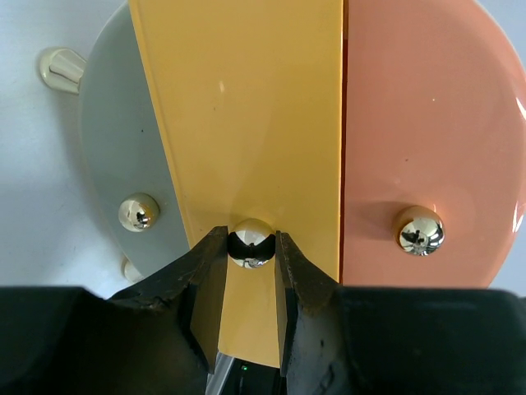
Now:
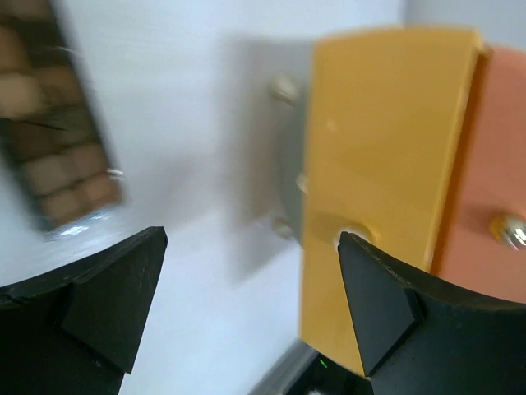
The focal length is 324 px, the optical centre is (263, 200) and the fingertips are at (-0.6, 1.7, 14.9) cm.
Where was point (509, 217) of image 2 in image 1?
[416, 214]
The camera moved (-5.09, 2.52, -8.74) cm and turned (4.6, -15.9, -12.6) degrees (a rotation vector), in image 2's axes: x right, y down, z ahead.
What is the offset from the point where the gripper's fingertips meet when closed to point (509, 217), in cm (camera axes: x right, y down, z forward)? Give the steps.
Match in image 1: (416, 214)
Lens distortion: small
With the camera's turn undone = (416, 214) rotated by (-4.6, 15.9, 12.6) degrees = (537, 297)
Parallax in y = 297 - 217 = 80 px
Pixels from centre = 297 - 200 = 97 px
Depth = (focal length * move down - pixels from centre * move ahead) / parallax = (324 * 2.52 - 97 * (-8.74)) / 80 = (816.48 - (-847.78)) / 80 = 1664.26 / 80 = 20.8 cm
Right of the camera ≈ 16.1 cm
Down from the camera ≈ 1.1 cm
From the fingertips = (right, down, depth) - fingertips = (16.1, 1.1, 20.8) - (-0.6, 1.7, 14.9) = (16.7, -0.6, 5.9) cm
Between the fingers? no
